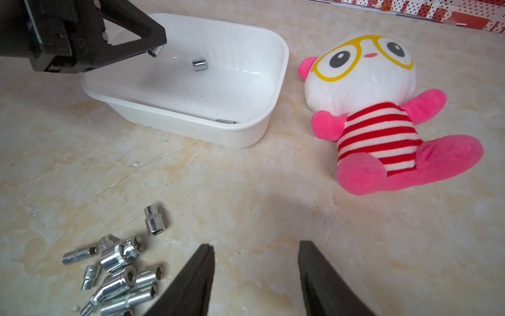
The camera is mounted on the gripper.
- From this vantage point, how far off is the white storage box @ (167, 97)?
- about 28.4 cm
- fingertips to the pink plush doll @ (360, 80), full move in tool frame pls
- right: 11.2 cm, up: 7.1 cm, forward: 13.8 cm
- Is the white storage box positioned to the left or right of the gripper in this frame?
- left
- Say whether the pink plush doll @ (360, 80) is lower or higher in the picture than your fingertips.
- higher
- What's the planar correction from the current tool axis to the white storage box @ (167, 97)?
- left: 14.0 cm, up: 4.0 cm
